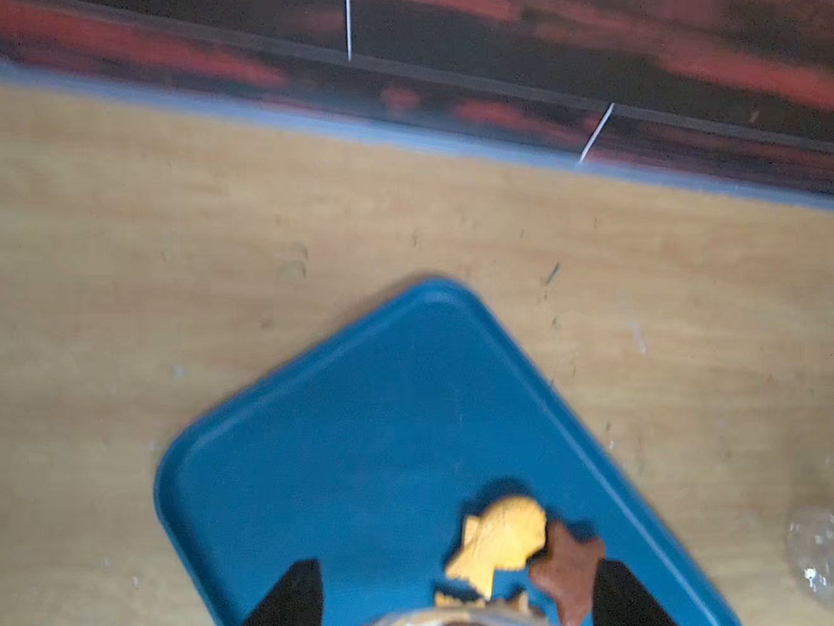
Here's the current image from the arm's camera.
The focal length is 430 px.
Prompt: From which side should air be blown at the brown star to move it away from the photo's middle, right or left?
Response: Left.

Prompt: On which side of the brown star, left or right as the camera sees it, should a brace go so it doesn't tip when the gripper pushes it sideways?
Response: Right.

